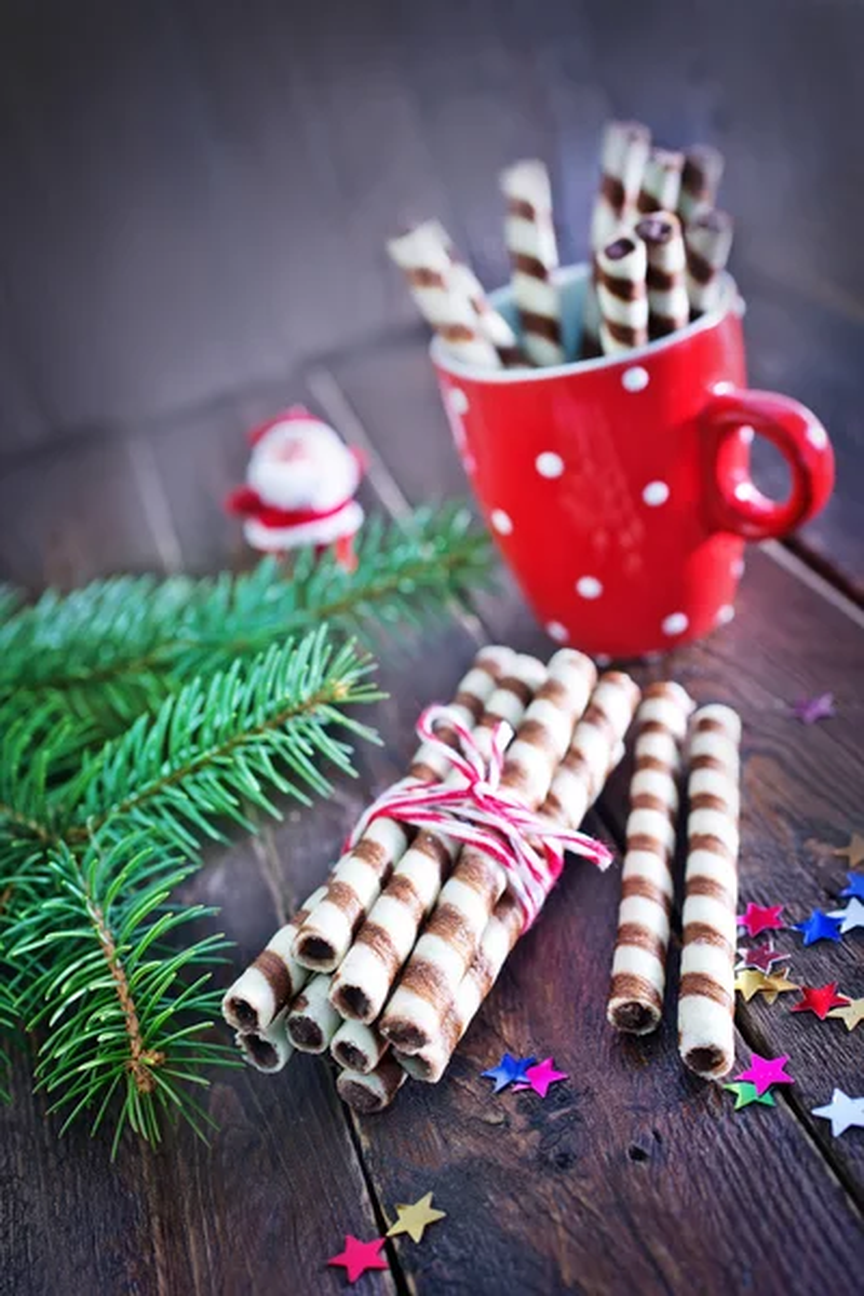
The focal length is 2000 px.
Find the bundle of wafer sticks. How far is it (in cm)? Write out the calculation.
Position in the image: (439, 878)
Opposite edges: (279, 1068), (590, 662)
Size in pixels = √((590 - 279)² + (1068 - 662)²) = 511 px
Actual size ≈ 11.3 cm
Distance from the camera = focal length · actual size / size in pixels = 2000 · 11.3 / 511 = 44.2 cm
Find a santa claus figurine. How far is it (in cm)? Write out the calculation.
Position in the image: (301, 487)
Opposite edges: (284, 413), (320, 551)
Size in pixels = √((320 - 284)² + (551 - 413)²) = 143 px
Actual size ≈ 4.4 cm
Distance from the camera = focal length · actual size / size in pixels = 2000 · 4.4 / 143 = 61.5 cm
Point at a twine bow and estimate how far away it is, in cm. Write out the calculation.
Position in the image: (484, 813)
Opposite edges: (417, 735), (605, 867)
Size in pixels = √((605 - 417)² + (867 - 735)²) = 230 px
Actual size ≈ 5.2 cm
Distance from the camera = focal length · actual size / size in pixels = 2000 · 5.2 / 230 = 45.2 cm
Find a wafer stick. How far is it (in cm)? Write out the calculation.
Position in the image: (480, 869)
Opposite edges: (398, 1046), (579, 653)
Size in pixels = √((579 - 398)² + (1046 - 653)²) = 433 px
Actual size ≈ 9.5 cm
Distance from the camera = focal length · actual size / size in pixels = 2000 · 9.5 / 433 = 43.9 cm
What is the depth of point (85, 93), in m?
0.84
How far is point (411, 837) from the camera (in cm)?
46.7
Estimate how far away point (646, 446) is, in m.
0.51
